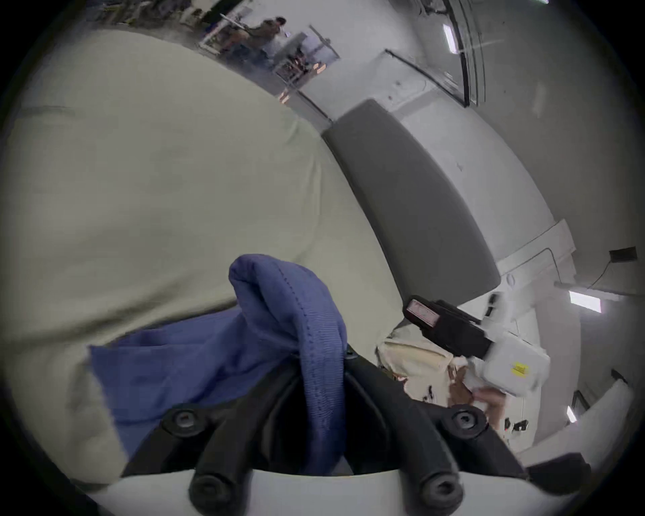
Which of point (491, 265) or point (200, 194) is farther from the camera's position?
point (491, 265)

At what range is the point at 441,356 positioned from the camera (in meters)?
0.629

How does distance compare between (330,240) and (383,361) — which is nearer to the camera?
(330,240)

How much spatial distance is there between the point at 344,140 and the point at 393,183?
0.517m

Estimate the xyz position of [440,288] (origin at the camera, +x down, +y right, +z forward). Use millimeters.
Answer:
(141, 556, 785)

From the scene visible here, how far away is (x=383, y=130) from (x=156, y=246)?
1.279 metres

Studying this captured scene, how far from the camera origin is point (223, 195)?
1.046 feet

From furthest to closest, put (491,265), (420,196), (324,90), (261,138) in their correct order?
(324,90), (420,196), (491,265), (261,138)

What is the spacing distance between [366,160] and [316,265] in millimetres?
904

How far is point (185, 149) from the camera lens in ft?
0.905

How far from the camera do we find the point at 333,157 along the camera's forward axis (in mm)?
1163

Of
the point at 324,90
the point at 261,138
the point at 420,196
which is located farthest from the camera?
the point at 324,90

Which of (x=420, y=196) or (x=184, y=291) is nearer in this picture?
(x=184, y=291)

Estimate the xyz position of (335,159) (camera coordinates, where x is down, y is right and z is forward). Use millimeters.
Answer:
(-677, 86, 1190)

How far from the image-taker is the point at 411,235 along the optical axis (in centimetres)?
88.5

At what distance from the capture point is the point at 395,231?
935 mm

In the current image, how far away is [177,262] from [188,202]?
0.109 metres

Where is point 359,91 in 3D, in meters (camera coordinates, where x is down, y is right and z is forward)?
(-6.657, 1.468, 5.627)

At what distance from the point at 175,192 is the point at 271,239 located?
20.3cm

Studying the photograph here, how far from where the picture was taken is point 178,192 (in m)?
0.240

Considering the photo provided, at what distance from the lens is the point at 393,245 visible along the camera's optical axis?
938mm

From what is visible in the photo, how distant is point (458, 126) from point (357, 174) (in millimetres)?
7537

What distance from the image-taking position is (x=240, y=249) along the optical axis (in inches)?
11.81
